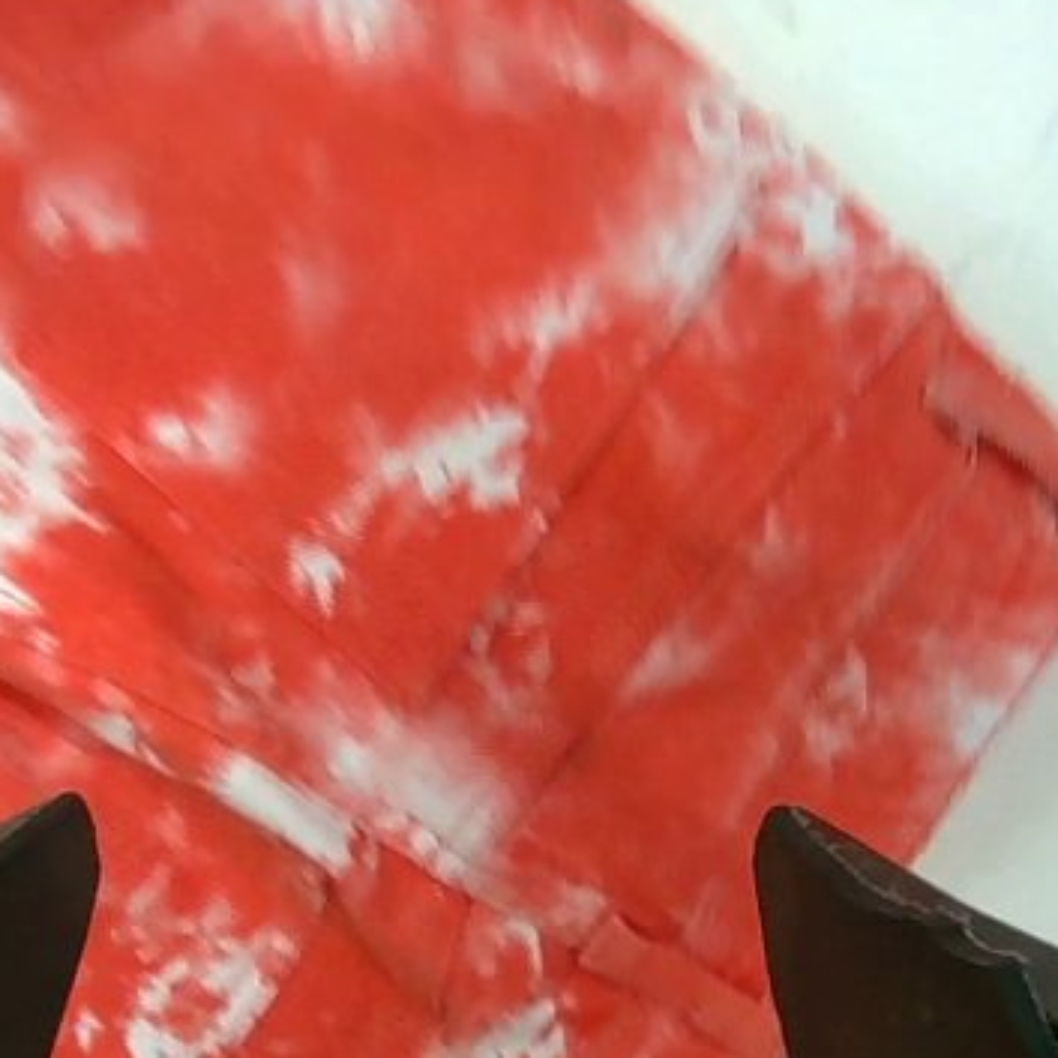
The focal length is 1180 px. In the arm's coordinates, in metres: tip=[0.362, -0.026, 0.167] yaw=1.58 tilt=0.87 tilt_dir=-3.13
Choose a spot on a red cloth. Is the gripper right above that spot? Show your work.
Red cloth: pixel (382, 448)
Going straight down, the gripper lands at: (449, 758)
Gap right in the picture ≈ -0.018 m
Gap up in the picture ≈ 0.077 m
Picture right, in the arm's axes = (cos(yaw), sin(yaw)) = (cos(1.58), sin(1.58)) = (-0.009, 1.000)
Picture up, in the arm's axes = (-sin(yaw), cos(yaw)) = (-1.000, -0.009)
Move = gap right × picture right + gap up × picture up = -0.018 × (-0.009, 1.000) + 0.077 × (-1.000, -0.009) = (-0.077, -0.019) m
Target = tip + move = (0.362, -0.026) + (-0.077, -0.019) = (0.285, -0.045) m
Length of the move = √((-0.077)² + (-0.019)²) = 0.079 m
Lined up (within 0.02 m)? 0.079 ≥ 0.02, so no
